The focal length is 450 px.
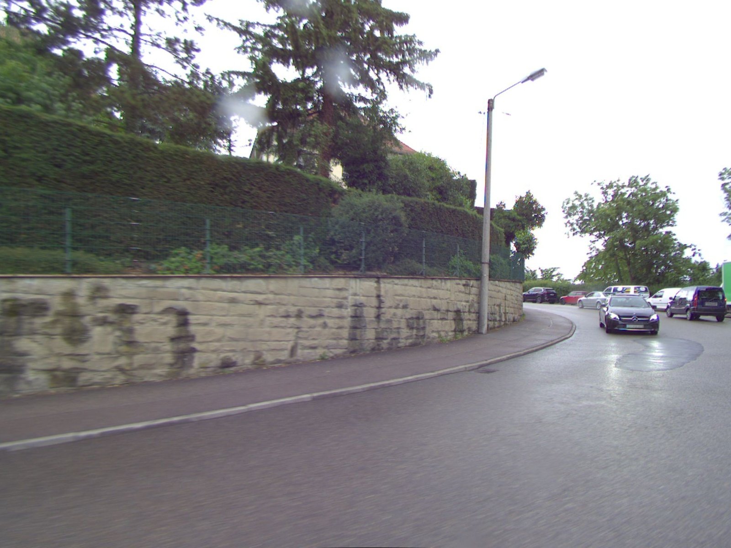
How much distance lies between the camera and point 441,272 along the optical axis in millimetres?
14345

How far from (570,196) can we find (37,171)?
52.1 m

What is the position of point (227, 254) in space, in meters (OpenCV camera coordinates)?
(-2.80, -0.39, 9.21)

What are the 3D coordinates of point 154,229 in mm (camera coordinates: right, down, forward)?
(-3945, -806, 8523)

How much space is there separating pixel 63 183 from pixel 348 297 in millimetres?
5891

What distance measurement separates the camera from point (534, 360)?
1014 cm

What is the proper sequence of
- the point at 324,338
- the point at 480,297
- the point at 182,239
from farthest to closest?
the point at 480,297 → the point at 324,338 → the point at 182,239

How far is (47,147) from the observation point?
7524 mm

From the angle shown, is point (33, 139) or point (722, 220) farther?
point (722, 220)

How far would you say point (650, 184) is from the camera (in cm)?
4090

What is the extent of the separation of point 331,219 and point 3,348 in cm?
658

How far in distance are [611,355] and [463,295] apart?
4.88 m

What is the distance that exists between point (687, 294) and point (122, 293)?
26.8 meters

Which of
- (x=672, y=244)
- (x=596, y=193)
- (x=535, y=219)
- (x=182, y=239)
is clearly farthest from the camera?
(x=596, y=193)

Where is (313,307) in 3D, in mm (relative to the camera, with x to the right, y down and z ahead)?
(-1145, 703, 9962)

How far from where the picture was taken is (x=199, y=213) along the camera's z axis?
8.96 m

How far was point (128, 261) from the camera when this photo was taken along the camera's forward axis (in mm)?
8256

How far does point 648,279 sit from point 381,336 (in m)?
40.2

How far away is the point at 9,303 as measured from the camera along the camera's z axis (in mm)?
6718

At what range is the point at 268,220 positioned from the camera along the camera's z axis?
1000cm

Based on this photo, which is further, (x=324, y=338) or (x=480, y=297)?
(x=480, y=297)

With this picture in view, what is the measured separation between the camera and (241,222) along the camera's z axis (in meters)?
9.60

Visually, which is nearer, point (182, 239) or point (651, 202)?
point (182, 239)
